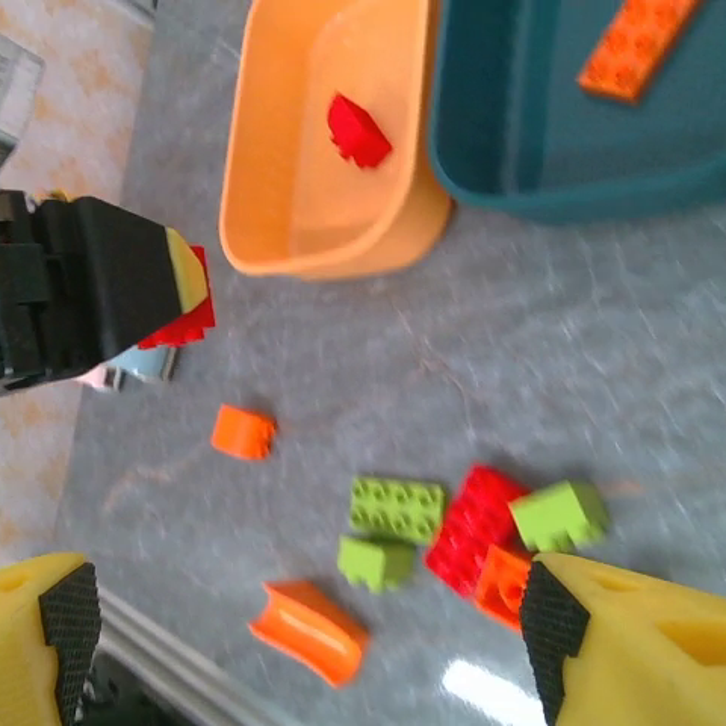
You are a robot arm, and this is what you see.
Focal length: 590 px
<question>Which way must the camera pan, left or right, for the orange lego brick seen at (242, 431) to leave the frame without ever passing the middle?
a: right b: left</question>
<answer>a</answer>
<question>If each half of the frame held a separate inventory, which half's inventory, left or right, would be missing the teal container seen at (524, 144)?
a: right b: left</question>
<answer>b</answer>
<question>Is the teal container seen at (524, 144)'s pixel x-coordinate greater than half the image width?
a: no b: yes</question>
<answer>b</answer>
